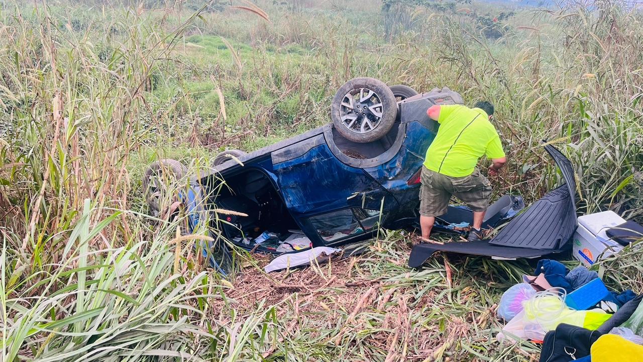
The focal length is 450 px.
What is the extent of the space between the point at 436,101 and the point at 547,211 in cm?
127

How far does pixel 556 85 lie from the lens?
514 centimetres

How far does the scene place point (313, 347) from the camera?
2734mm

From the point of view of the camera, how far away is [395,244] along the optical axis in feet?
13.5

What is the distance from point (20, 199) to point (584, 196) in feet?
13.5

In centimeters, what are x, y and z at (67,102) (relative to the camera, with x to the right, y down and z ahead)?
(-141, -43, 250)

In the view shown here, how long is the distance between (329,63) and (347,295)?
5.33 m

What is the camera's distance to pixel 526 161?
4656 millimetres

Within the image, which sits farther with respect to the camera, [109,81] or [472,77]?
[472,77]

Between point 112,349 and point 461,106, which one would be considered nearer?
point 112,349

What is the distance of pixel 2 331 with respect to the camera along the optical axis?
6.22ft

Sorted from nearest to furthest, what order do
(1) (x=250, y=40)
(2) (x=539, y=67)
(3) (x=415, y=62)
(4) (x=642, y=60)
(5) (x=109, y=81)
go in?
1. (5) (x=109, y=81)
2. (4) (x=642, y=60)
3. (2) (x=539, y=67)
4. (3) (x=415, y=62)
5. (1) (x=250, y=40)

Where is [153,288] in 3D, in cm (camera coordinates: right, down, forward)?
(-83, 53, 222)

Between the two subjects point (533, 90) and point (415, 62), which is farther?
point (415, 62)

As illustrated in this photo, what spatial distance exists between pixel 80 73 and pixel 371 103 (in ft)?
7.32

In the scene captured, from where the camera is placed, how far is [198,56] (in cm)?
877

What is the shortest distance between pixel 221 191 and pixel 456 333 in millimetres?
2641

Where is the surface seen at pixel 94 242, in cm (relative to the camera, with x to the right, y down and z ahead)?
(-120, 33, 239)

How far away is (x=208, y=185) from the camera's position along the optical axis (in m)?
3.40

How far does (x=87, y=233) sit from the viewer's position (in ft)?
7.00

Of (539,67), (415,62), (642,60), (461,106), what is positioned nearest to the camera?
(461,106)

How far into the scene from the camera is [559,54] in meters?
5.69

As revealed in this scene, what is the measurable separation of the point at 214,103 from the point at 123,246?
19.1 ft
